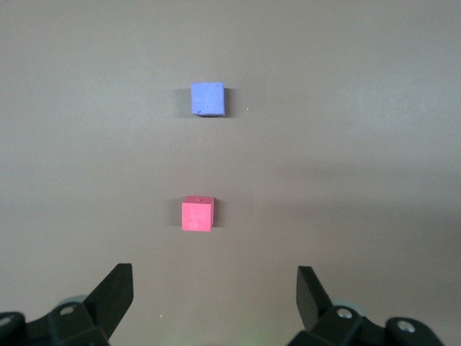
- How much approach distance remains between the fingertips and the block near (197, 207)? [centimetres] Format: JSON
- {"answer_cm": 40.5}
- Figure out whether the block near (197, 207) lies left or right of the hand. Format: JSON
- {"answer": "left"}
